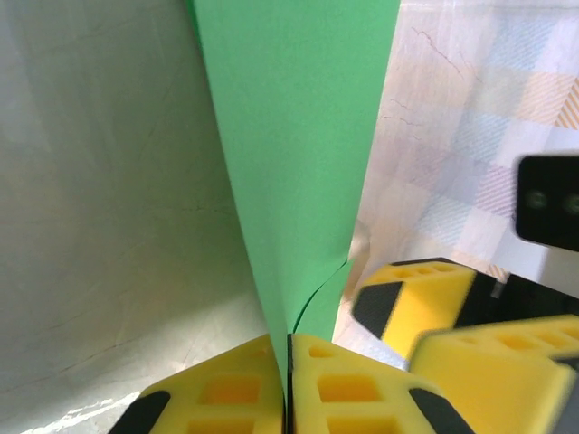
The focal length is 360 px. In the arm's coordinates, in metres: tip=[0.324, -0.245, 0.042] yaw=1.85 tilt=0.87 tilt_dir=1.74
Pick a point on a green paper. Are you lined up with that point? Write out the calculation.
Green paper: pixel (296, 67)
Going straight down, the gripper lands at: (226, 309)
Gap right in the picture ≈ 0.029 m
Gap up in the picture ≈ 0.064 m
Picture right, in the arm's axes = (cos(yaw), sin(yaw)) = (cos(1.85), sin(1.85)) = (-0.276, 0.961)
Picture up, in the arm's axes = (-sin(yaw), cos(yaw)) = (-0.961, -0.276)
Move = gap right × picture right + gap up × picture up = 0.029 × (-0.276, 0.961) + 0.064 × (-0.961, -0.276) = (-0.070, 0.010) m
New position = tip + move = (0.324, -0.245) + (-0.070, 0.010) = (0.254, -0.235) m
Distance to move = √((-0.070)² + 0.010²) = 0.071 m
Lined up (within 0.02 m)? 0.071 ≥ 0.02, so no
